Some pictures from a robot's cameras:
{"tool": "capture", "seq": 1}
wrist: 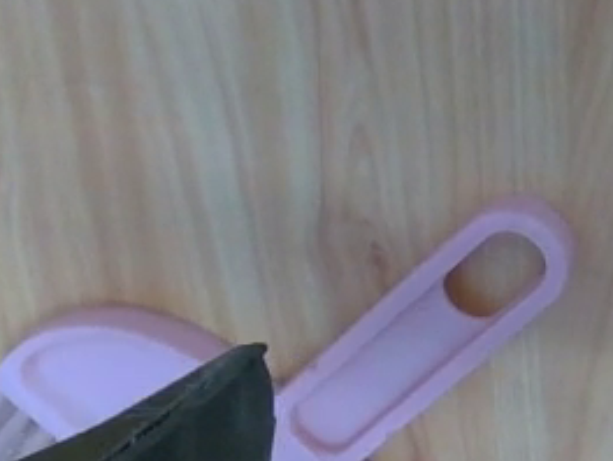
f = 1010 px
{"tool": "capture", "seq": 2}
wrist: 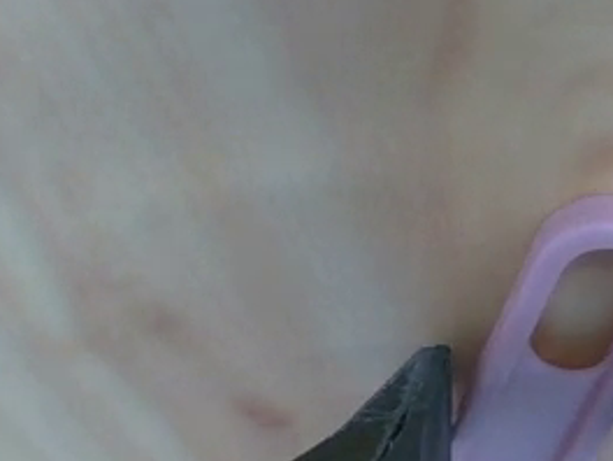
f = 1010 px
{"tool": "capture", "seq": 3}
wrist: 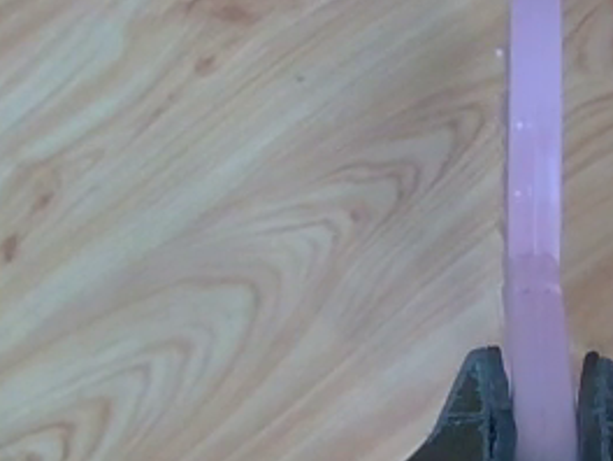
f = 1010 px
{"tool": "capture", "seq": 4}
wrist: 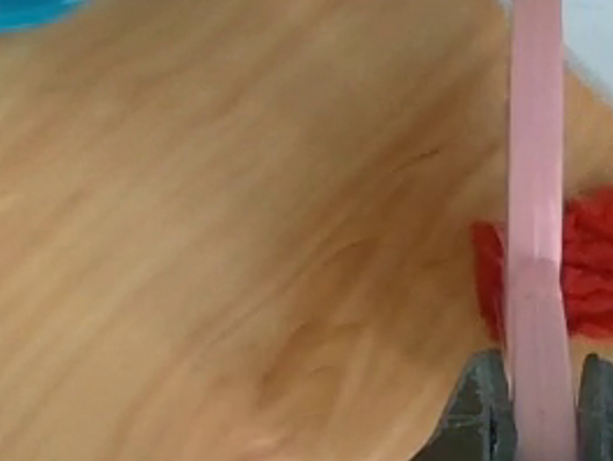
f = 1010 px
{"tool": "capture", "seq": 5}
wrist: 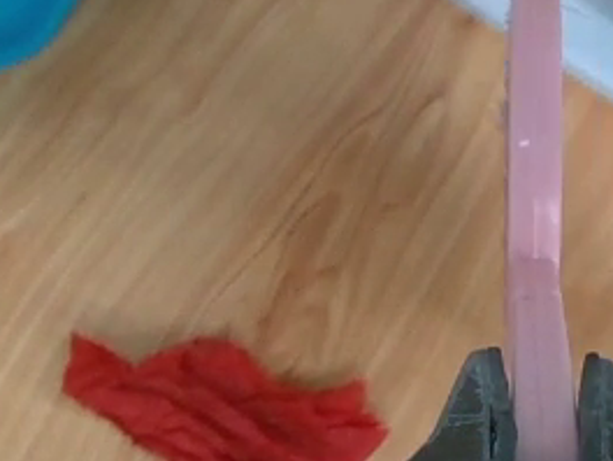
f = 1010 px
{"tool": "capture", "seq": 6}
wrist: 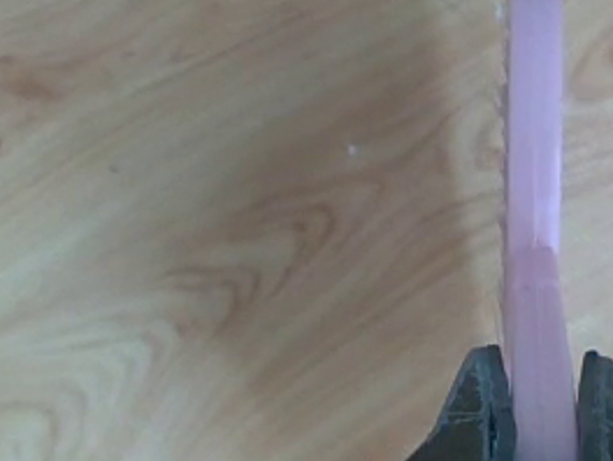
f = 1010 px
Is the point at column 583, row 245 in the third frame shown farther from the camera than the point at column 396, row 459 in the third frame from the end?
Yes
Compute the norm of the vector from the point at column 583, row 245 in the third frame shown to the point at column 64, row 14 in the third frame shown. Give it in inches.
About 7.8 inches
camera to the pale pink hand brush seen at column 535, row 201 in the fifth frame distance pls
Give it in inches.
About 7.2 inches
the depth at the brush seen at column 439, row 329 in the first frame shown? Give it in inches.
About 7.8 inches
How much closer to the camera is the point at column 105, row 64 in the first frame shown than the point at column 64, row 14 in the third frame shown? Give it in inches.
6.9 inches
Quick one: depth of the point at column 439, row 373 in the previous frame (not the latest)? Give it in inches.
About 13.3 inches
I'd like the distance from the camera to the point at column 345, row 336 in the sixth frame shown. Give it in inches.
About 12.6 inches
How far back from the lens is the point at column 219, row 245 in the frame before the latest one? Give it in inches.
About 13.3 inches
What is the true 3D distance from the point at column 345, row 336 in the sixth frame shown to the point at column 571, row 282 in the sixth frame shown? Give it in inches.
About 3.0 inches
